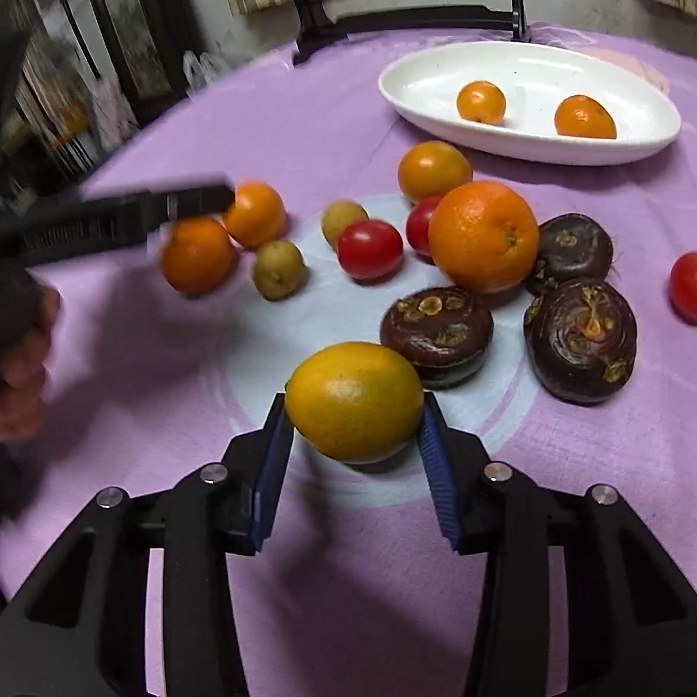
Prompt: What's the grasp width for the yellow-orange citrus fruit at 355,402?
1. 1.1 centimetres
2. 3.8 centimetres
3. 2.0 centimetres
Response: 2

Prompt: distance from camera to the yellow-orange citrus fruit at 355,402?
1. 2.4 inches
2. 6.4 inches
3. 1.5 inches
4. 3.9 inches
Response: 4

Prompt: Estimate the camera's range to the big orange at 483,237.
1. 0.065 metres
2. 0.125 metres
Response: 2

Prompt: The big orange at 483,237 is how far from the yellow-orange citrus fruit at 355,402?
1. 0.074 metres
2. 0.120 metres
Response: 1

